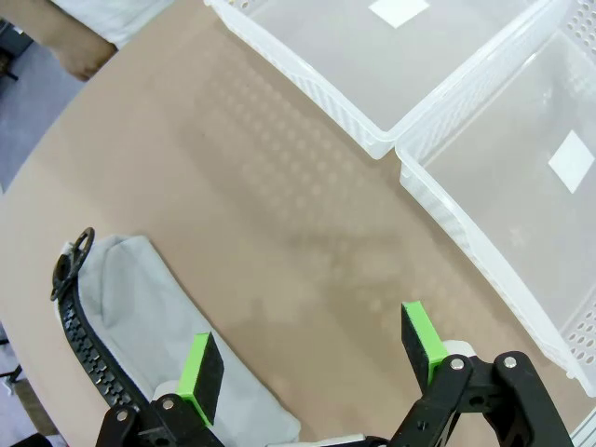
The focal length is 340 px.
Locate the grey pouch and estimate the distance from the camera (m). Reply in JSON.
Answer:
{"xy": [140, 318], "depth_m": 0.232}

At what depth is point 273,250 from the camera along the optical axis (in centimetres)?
25.0

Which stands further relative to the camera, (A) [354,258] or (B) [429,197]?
(A) [354,258]

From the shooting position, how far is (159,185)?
0.883ft

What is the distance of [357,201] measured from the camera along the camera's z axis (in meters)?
0.25

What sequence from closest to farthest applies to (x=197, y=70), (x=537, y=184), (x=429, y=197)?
(x=429, y=197) → (x=537, y=184) → (x=197, y=70)

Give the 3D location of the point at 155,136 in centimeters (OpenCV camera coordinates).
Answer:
(-12.8, -8.2, 27.5)

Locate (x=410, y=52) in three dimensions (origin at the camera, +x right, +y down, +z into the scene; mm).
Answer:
(93, -148, 248)

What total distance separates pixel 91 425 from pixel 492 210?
0.42 metres

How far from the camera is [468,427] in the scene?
0.21 meters

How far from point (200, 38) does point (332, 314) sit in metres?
0.28

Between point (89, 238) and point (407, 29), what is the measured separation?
0.973 ft

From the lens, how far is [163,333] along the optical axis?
0.24 meters

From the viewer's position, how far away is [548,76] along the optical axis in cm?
22.7

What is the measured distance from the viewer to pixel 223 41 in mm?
278

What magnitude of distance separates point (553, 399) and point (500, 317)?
10.2 centimetres

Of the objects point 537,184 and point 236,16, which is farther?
point 537,184

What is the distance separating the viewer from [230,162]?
263mm
